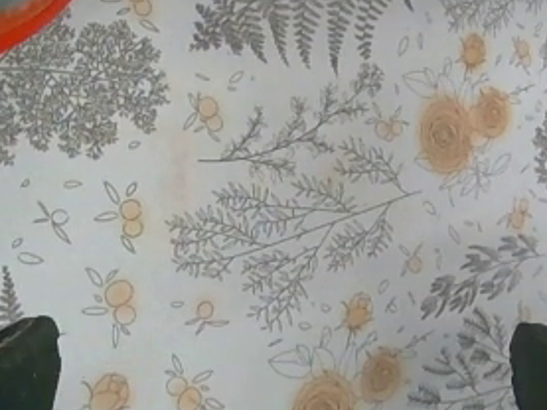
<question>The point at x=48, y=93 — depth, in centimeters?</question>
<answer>32.3</answer>
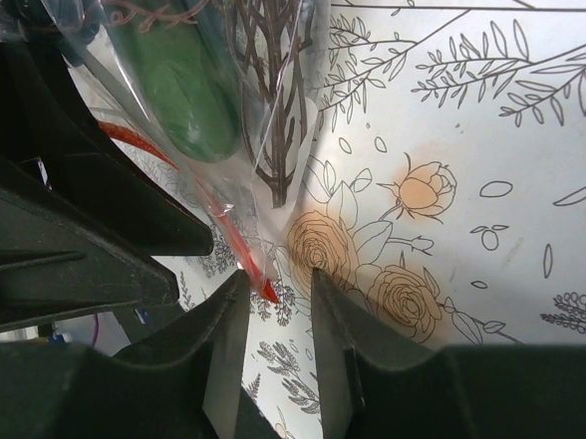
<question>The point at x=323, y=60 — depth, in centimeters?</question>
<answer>14.2</answer>
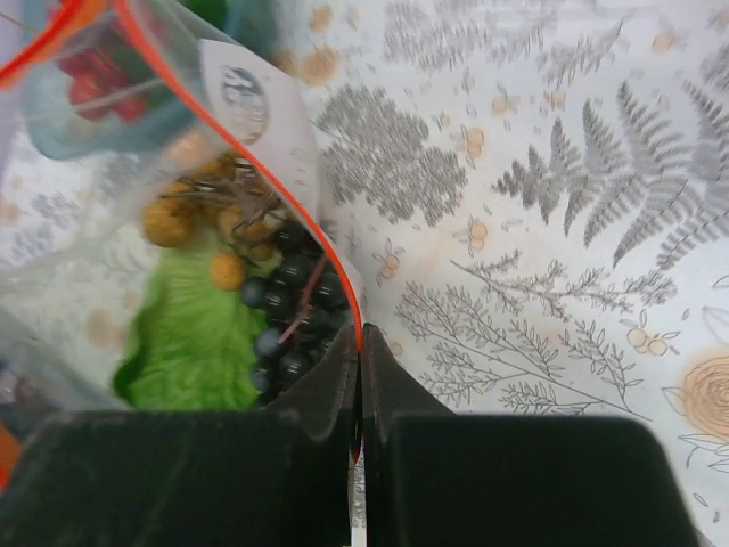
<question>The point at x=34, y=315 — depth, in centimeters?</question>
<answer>50.0</answer>
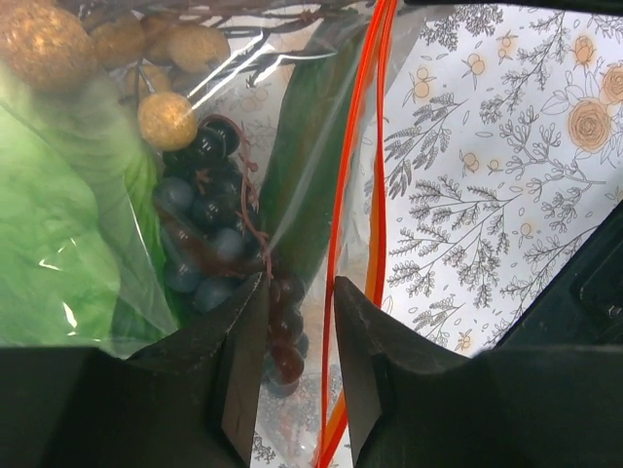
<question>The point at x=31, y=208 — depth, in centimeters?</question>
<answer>12.4</answer>
